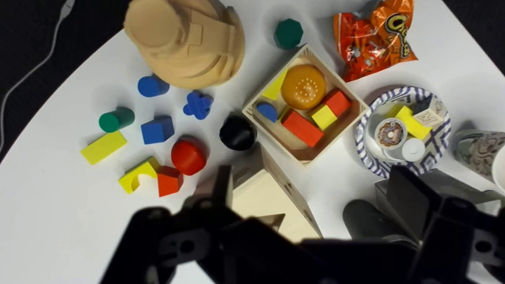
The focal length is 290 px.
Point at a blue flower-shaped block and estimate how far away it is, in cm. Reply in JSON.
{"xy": [199, 105], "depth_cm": 43.3}
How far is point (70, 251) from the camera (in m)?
0.522
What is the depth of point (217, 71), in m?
0.258
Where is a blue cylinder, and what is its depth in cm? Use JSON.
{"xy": [153, 86], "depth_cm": 40.3}
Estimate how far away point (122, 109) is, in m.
0.453
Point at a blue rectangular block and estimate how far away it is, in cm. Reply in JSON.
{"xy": [158, 130], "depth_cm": 41.9}
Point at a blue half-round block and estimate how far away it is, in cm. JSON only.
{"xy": [267, 112], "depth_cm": 44.2}
